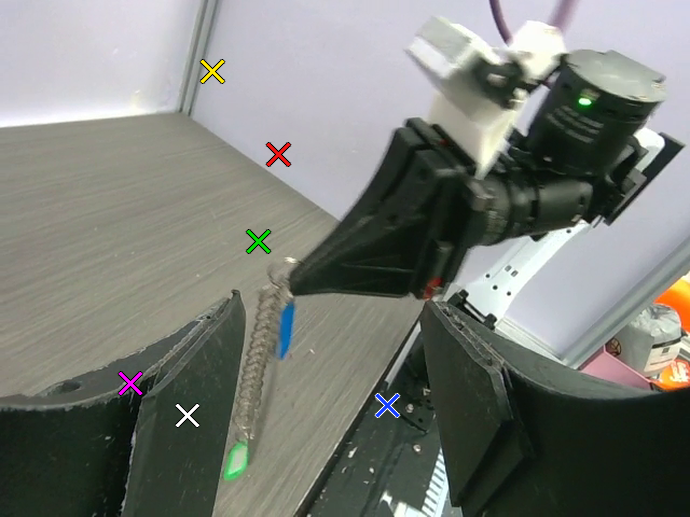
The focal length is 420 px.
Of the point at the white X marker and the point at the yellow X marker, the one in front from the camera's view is the point at the white X marker.
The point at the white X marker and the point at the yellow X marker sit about 38.9 inches from each other.
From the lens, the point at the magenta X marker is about 3.0 inches away.
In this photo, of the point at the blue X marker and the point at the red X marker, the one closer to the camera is the point at the blue X marker.
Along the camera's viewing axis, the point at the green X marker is 28.0 inches out.
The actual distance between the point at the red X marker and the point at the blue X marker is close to 23.7 inches.
